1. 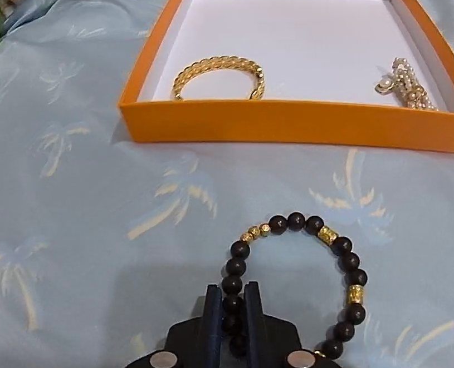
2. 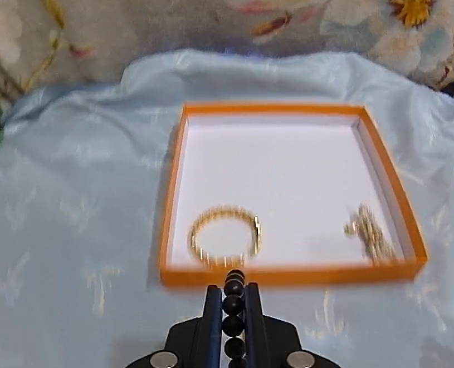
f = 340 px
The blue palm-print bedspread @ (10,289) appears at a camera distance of 23.8 cm.
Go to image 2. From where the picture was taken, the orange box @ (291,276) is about 23.5 cm away.
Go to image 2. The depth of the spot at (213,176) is 33.5 cm.
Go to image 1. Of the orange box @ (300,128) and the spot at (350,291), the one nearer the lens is the spot at (350,291).
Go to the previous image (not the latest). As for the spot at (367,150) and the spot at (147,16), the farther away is the spot at (147,16).
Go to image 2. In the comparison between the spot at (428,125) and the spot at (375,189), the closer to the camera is the spot at (375,189).
